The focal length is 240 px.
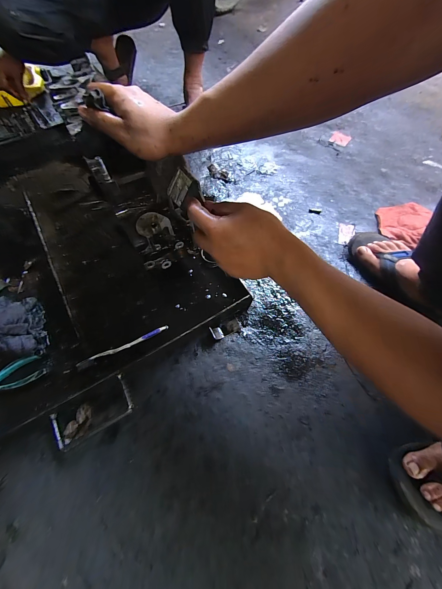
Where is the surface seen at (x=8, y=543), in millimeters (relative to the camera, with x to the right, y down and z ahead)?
(-333, 390, 385)

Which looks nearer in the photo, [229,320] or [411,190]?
[229,320]

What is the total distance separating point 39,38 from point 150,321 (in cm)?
75.5

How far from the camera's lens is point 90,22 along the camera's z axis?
641mm

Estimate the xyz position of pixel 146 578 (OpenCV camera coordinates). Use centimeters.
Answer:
(-10.9, 41.5, 35.4)

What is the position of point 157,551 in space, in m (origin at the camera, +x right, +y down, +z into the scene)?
(-0.095, 0.389, 0.366)

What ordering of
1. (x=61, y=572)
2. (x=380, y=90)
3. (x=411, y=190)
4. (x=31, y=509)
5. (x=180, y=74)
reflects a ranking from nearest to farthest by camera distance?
(x=380, y=90) < (x=61, y=572) < (x=31, y=509) < (x=411, y=190) < (x=180, y=74)

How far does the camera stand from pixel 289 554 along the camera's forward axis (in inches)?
14.02

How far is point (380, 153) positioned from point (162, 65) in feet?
3.188

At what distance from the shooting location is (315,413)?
1.426ft

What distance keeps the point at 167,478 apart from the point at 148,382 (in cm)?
15.9

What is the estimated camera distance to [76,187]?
2.221 ft

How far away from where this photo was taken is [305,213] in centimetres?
64.0

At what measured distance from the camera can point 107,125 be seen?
0.904 feet

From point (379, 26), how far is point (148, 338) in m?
0.502

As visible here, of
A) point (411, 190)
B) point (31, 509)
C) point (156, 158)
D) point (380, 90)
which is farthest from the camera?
point (411, 190)

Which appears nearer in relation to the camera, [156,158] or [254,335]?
[156,158]

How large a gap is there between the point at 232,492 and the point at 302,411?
17.6 cm

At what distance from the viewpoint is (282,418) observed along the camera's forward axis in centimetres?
43.3

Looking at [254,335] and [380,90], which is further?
[254,335]

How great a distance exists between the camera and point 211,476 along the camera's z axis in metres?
0.401

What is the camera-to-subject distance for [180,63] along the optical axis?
1.023 metres

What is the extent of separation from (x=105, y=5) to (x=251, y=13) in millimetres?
1080
